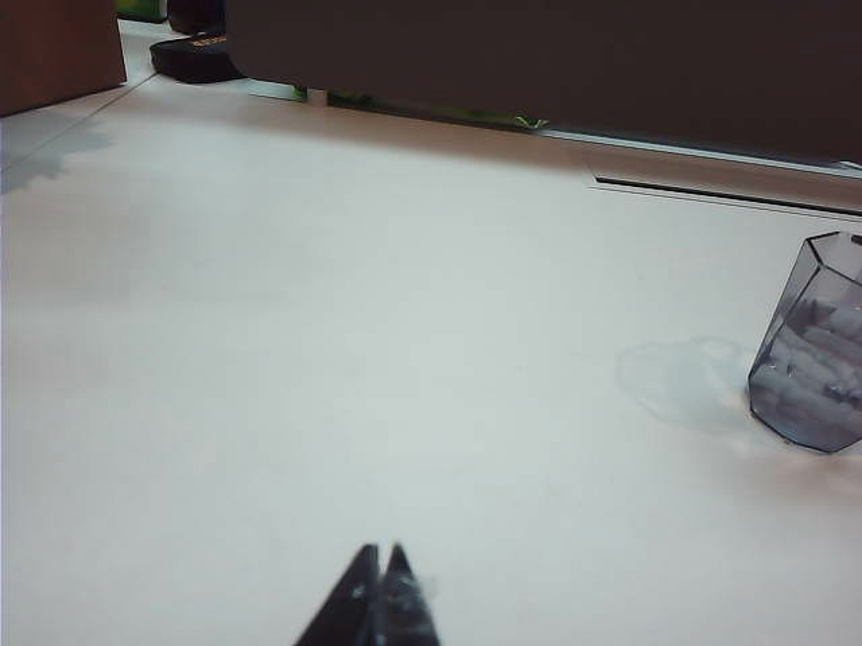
| the mug horizontal offset from tool tip (mm; use signs: + is right) | 201 |
| fingers to the mug forward along the gripper's pointing direction (mm) | 212 |
